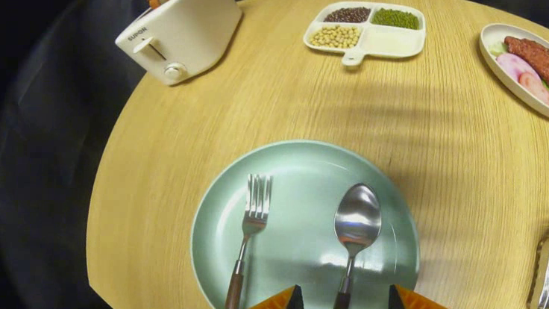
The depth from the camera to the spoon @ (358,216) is 188 millimetres.
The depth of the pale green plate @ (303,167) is 237 millimetres.
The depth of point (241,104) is 326 millimetres.
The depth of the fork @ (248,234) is 227 millimetres.
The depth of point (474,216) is 162 millimetres.
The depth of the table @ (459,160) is 190 millimetres.
